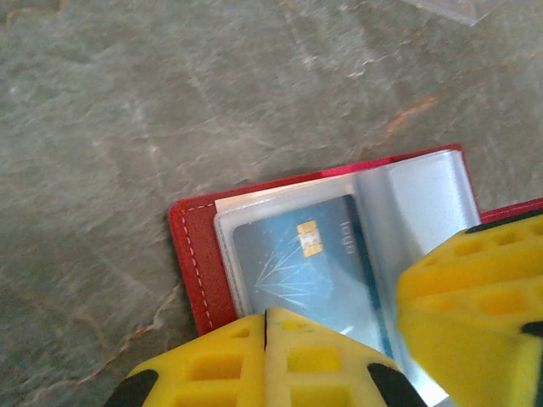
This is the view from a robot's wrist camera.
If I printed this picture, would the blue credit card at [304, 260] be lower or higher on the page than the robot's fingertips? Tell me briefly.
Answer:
The blue credit card at [304, 260] is higher in the picture.
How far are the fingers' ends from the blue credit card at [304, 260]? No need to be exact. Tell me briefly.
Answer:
From the fingertips, the distance to the blue credit card at [304, 260] comes to 1 inch.
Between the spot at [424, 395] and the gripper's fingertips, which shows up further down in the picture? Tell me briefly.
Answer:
The spot at [424, 395] is further down in the picture.
